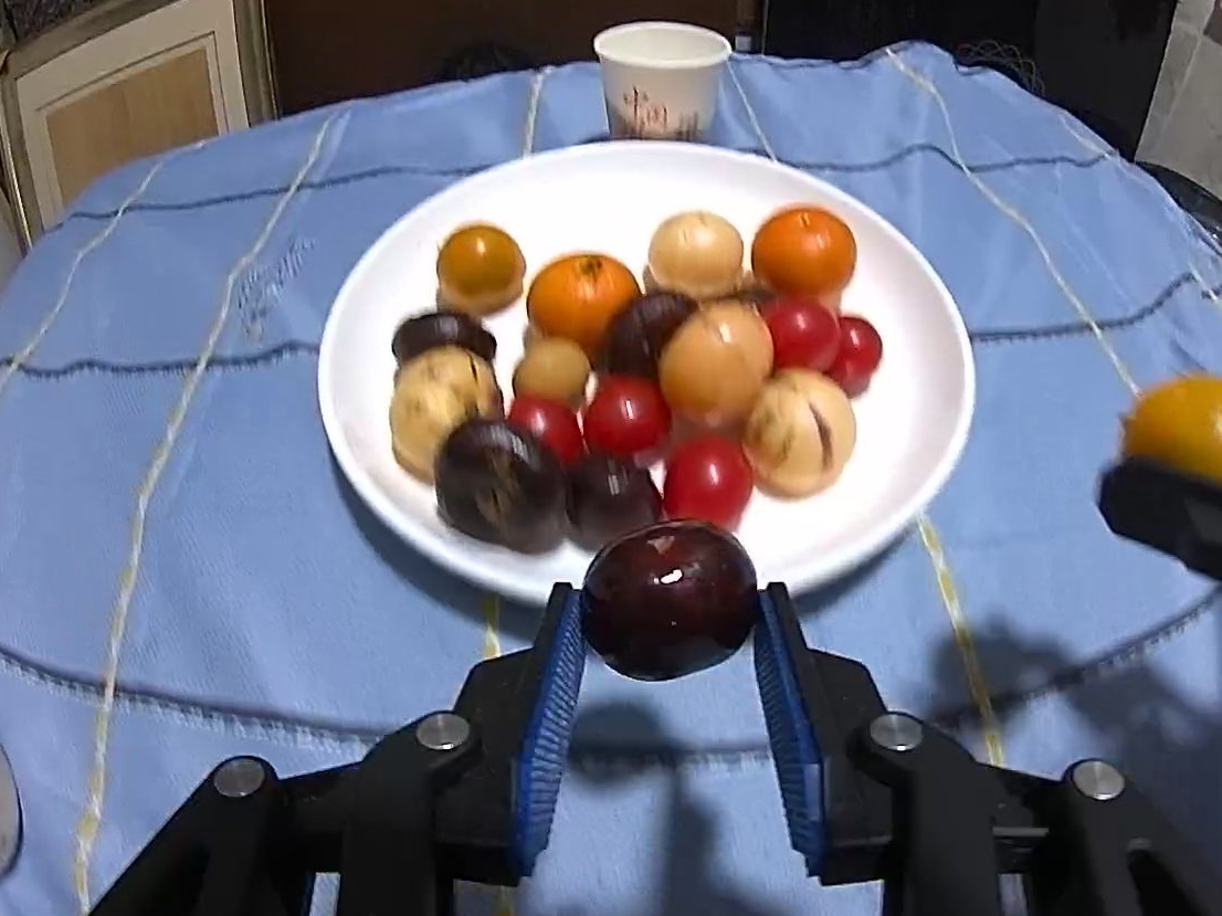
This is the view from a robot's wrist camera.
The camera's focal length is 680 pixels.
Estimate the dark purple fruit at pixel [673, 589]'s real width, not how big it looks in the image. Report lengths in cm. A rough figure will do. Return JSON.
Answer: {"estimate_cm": 3}
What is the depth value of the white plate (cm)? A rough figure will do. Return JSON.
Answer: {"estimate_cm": 33}
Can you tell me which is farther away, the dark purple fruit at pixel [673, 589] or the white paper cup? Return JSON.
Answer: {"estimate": "white paper cup"}
